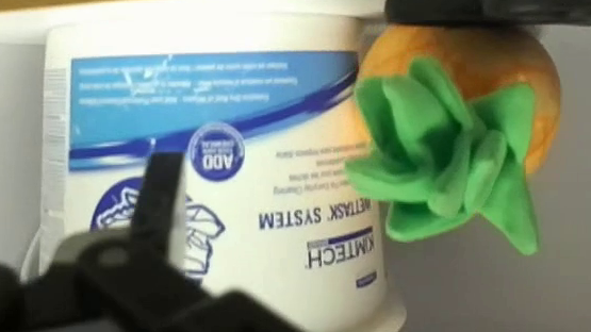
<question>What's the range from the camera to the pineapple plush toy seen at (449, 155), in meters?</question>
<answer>about 0.262 meters</answer>
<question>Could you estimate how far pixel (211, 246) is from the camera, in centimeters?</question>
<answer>about 32.0 centimeters</answer>
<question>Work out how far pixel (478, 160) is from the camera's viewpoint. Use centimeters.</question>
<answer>about 26.2 centimeters</answer>
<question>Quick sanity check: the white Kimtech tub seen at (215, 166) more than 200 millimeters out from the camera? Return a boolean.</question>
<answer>true</answer>
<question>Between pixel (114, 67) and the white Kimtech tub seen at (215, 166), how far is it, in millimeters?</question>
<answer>about 59 millimeters</answer>
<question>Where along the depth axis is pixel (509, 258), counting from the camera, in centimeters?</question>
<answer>about 50.7 centimeters</answer>
